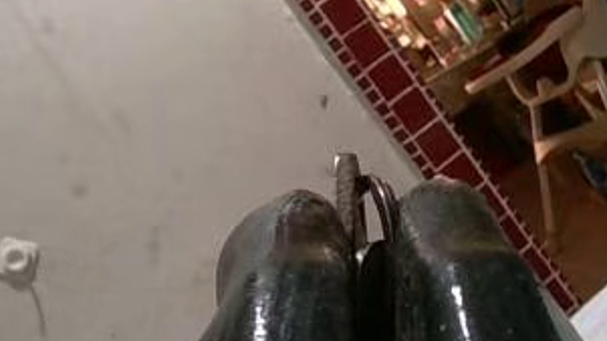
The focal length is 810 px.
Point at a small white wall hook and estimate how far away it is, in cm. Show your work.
Location: (15, 259)
Endpoints: (10, 288), (22, 239)
Span in the image = sqrt((22 - 10)^2 + (288 - 239)^2) = 50 px
Physical span: about 5.5 cm
Distance = focal length * physical span / span in the image = 810 * 5.5 / 50 = 89.1 cm
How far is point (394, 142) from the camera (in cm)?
95.1
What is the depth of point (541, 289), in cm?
7.3
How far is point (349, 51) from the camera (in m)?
0.947
